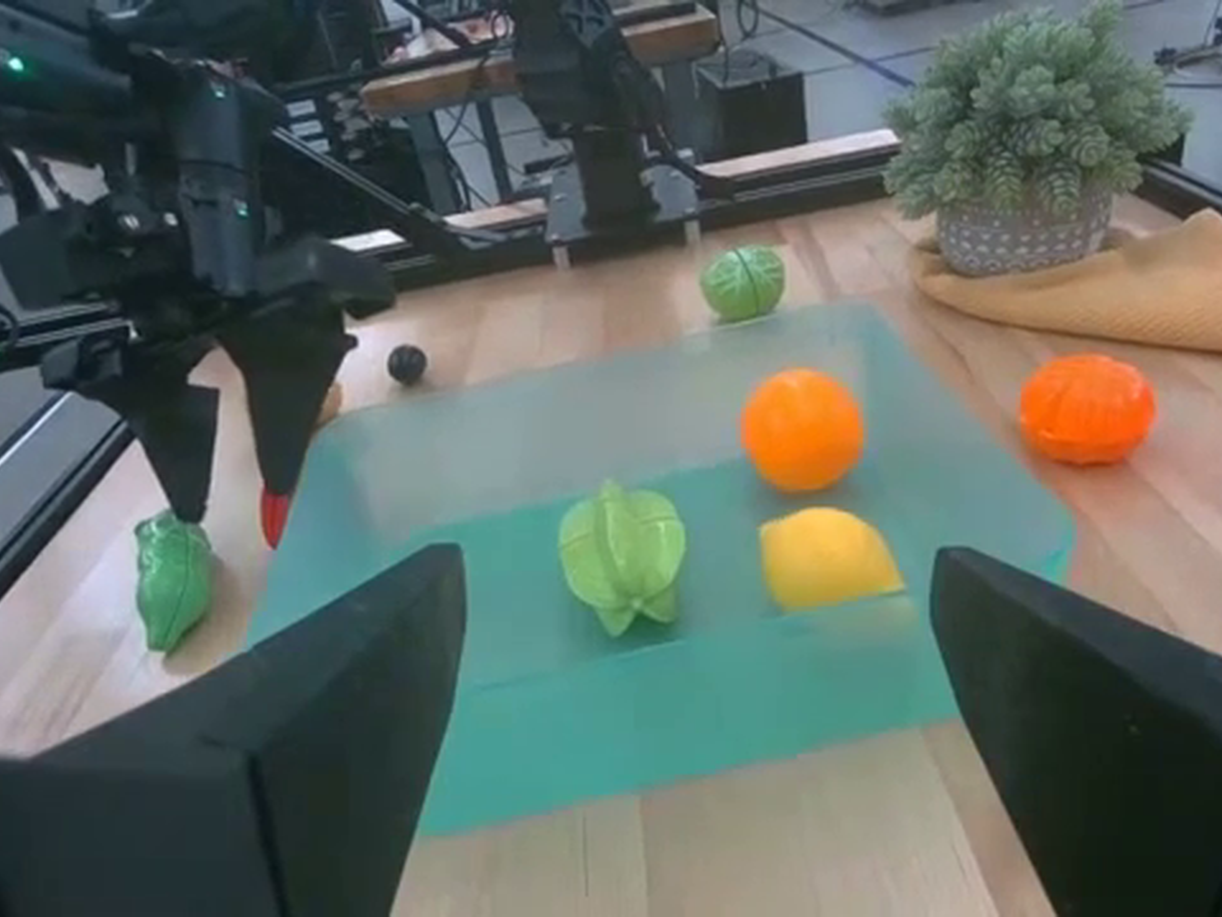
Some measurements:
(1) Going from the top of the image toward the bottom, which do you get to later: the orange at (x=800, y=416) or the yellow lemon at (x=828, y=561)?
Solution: the yellow lemon
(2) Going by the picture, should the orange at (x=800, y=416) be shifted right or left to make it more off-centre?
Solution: right
